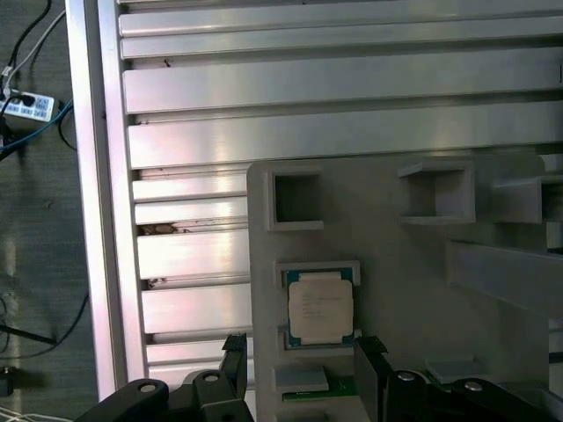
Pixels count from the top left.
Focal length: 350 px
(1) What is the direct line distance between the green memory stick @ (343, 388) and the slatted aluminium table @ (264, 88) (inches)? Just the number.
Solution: 8
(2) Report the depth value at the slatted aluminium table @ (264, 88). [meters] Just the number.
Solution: 0.25
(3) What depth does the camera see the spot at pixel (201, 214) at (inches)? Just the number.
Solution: 10
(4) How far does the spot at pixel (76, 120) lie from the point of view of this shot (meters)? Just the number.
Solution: 0.25
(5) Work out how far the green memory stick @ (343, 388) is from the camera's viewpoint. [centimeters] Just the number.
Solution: 23
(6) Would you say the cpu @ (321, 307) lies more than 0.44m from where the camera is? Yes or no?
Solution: no
